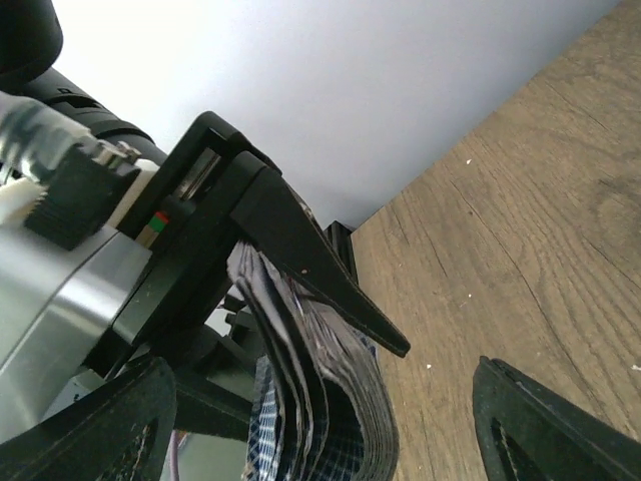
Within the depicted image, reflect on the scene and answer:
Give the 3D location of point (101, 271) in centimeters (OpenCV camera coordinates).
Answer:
(-3.8, 0.5, 6.8)

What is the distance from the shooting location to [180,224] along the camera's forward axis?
0.119 metres

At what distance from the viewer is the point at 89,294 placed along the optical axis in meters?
0.063

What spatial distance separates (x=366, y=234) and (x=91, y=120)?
47.3 cm

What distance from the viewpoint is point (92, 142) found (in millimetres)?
68

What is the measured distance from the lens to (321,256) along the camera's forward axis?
124 mm

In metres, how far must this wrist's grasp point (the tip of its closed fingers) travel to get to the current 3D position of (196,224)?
0.060

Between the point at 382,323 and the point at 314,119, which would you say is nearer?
the point at 382,323

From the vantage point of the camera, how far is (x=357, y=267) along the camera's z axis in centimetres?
56.0

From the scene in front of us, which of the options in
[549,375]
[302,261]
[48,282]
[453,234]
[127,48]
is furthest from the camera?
[127,48]

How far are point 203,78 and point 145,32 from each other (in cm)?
8.7

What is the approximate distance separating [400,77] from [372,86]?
1.60 inches

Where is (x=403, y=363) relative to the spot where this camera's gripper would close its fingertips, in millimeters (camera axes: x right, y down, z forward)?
(86, 92, 308)

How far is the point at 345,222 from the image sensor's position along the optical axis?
2.320ft

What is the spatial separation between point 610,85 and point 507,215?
15.9cm

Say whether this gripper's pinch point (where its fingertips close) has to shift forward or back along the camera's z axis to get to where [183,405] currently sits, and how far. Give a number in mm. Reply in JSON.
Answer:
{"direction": "forward", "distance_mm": 28}

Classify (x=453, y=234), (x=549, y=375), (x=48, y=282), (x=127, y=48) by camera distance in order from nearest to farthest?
(x=48, y=282) < (x=549, y=375) < (x=453, y=234) < (x=127, y=48)

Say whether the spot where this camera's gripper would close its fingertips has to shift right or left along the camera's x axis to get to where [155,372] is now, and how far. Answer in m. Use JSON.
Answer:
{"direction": "left", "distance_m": 0.038}

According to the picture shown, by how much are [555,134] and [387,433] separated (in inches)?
16.45

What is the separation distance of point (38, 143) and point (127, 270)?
1.04 inches

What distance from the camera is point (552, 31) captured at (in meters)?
0.517

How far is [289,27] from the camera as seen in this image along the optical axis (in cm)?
50.3

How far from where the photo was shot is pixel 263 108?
57.0 cm

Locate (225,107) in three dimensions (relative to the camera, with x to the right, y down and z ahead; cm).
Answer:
(-13.5, -19.3, 56.6)

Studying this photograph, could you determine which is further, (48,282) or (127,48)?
(127,48)

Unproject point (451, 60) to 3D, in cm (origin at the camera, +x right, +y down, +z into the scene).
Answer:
(18.3, -24.9, 53.7)

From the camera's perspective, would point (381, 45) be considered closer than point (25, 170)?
No
